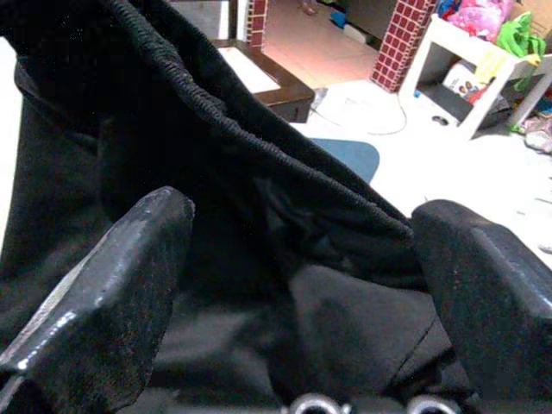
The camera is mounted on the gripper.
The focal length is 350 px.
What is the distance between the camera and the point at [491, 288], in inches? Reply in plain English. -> The point at [491, 288] lies at roughly 2.6 in from the camera.
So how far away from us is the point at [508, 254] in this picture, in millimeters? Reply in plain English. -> Looking through the camera, the point at [508, 254] is about 67 mm away.
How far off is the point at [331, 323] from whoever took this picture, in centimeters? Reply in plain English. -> The point at [331, 323] is at a depth of 14.7 cm.
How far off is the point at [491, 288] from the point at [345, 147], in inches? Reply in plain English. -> The distance separating the point at [345, 147] and the point at [491, 288] is roughly 13.5 in.
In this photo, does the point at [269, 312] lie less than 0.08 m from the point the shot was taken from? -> No.
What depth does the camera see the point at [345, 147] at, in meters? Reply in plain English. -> From the viewpoint of this photo, the point at [345, 147] is 0.397 m away.
